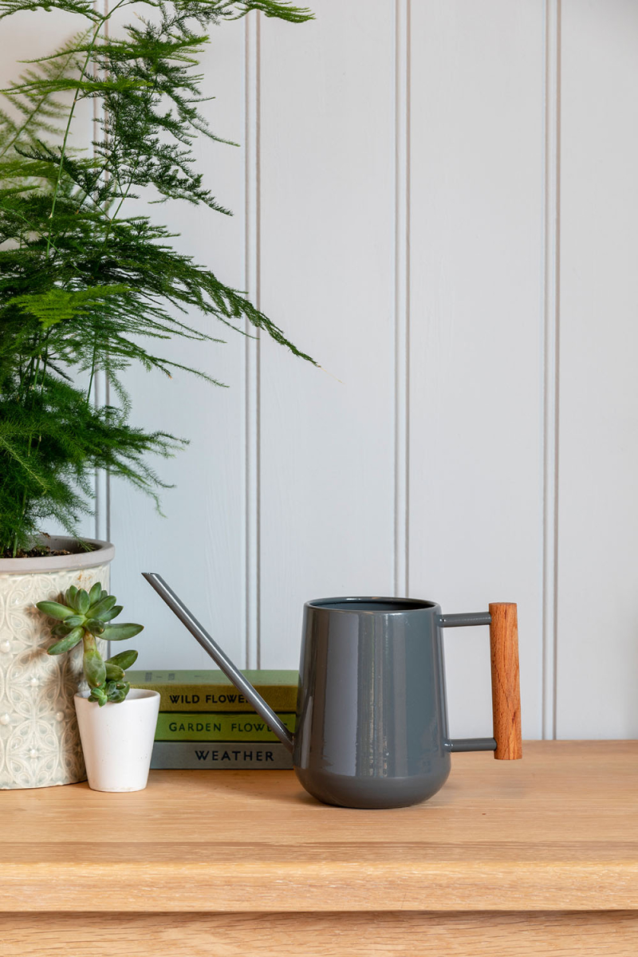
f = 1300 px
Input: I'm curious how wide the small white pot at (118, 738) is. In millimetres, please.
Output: about 54 millimeters
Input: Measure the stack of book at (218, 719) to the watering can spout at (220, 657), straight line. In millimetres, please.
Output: about 82 millimeters
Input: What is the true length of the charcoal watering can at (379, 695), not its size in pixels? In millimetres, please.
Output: about 281 millimeters
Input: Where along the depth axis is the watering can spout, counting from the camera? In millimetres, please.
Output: about 962 millimeters
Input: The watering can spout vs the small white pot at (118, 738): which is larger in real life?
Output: the watering can spout
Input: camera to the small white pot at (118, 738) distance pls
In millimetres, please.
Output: about 954 millimeters
